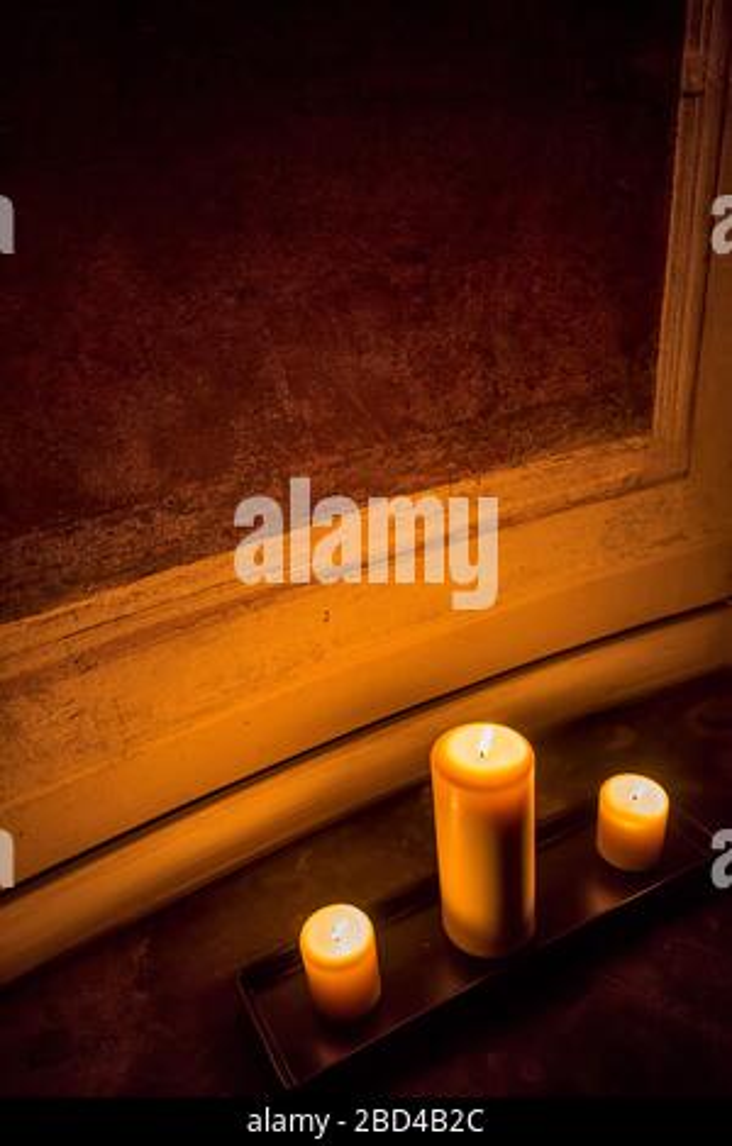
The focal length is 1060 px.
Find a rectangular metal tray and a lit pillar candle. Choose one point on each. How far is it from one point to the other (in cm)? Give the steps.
Rectangular metal tray: at (440, 964), depth ≈ 72.6 cm
Lit pillar candle: at (484, 837), depth ≈ 66.9 cm
Gap in the image plane ≈ 10.4 cm
Depth gap = 72.6 − 66.9 = 5.7 cm
Straight-line distance = √(gap in the image plane² + depth gap²) = √(10.4² + 5.7²) = 11.9 cm
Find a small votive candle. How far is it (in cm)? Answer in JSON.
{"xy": [340, 961], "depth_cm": 67.0}
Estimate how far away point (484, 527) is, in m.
0.86
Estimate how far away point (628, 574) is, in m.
0.95
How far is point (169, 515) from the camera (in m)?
0.74
